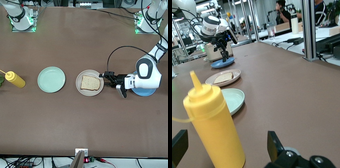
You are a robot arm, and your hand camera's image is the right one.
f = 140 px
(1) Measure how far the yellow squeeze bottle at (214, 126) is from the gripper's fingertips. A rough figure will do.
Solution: approx. 5 centimetres
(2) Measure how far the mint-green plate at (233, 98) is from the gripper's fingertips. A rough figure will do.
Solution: approx. 34 centimetres
